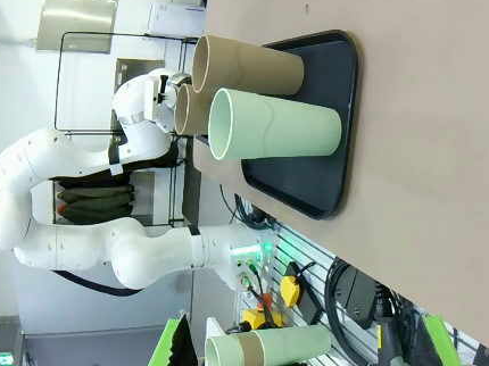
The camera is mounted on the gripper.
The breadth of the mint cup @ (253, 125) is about 7 centimeters.
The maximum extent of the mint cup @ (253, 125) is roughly 17 centimeters.
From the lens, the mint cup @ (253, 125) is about 46 centimeters away.
